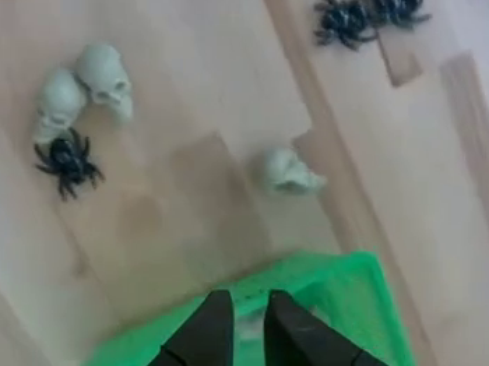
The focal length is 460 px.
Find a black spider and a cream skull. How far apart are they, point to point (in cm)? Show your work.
Black spider: at (66, 165), depth: about 21.2 cm
Cream skull: at (99, 69), depth: about 19.3 cm
Difference across the image: about 4.3 cm
Depth difference = 21.2 - 19.3 = 1.9 cm
Distance = sqrt(difference across the image^2 + depth difference^2) = sqrt(4.3^2 + 1.9^2) = 4.7 cm
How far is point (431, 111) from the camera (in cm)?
22.8
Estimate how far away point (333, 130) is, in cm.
22.5
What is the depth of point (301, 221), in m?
0.235
